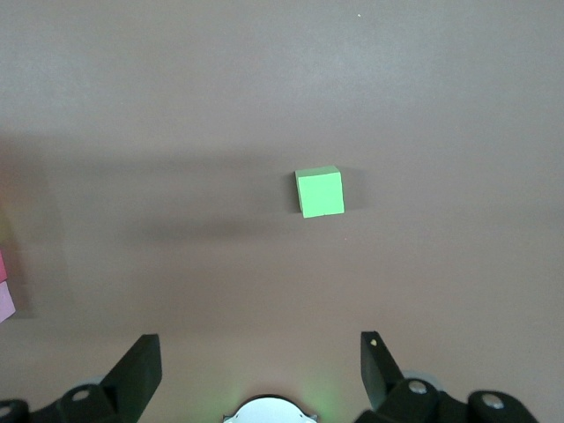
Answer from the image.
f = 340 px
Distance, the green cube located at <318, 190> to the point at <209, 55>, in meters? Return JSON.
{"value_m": 0.245}

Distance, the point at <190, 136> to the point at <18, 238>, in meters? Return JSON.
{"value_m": 0.344}

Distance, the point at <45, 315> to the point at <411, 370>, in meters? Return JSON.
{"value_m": 0.680}

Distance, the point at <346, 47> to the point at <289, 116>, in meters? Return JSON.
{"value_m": 0.124}

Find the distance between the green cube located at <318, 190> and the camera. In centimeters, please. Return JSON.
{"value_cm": 47.8}

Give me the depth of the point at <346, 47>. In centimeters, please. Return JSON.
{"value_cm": 47.4}

